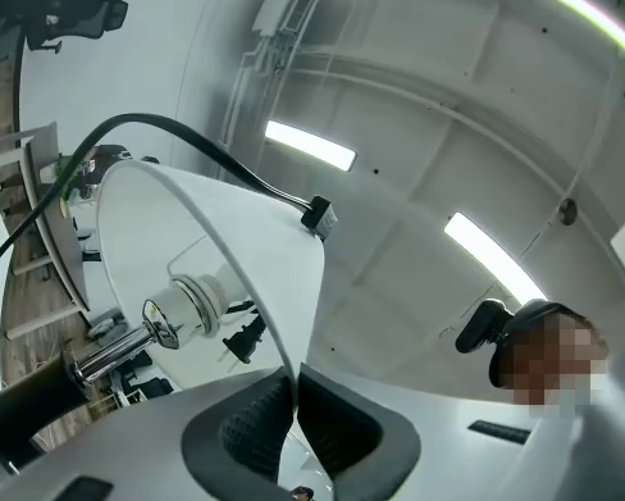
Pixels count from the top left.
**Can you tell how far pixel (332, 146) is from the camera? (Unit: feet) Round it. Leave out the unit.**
6

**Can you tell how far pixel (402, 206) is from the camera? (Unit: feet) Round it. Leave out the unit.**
8

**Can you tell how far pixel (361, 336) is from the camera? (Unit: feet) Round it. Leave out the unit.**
10

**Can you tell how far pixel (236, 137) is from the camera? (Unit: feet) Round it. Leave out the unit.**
10

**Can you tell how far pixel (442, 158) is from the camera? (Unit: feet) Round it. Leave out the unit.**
6

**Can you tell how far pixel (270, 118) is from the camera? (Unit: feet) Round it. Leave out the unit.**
7

